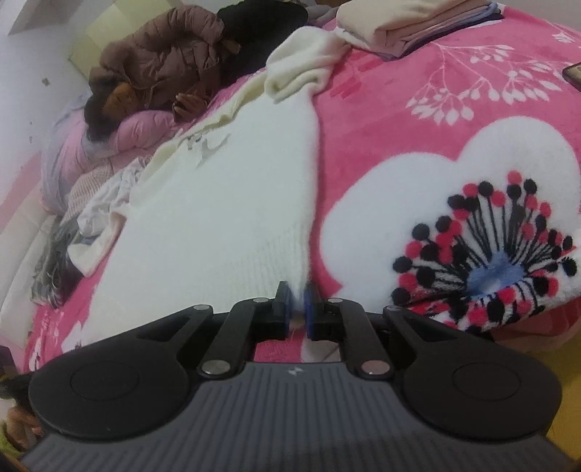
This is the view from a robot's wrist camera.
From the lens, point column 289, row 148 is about 26.0 centimeters away.
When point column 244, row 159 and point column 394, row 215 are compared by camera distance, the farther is point column 244, row 159.
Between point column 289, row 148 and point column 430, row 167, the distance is 14.2 centimeters.
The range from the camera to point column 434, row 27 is 27.8 centimeters.
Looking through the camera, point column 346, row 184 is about 20.1 centimeters away.
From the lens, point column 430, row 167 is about 16.2 centimeters away.
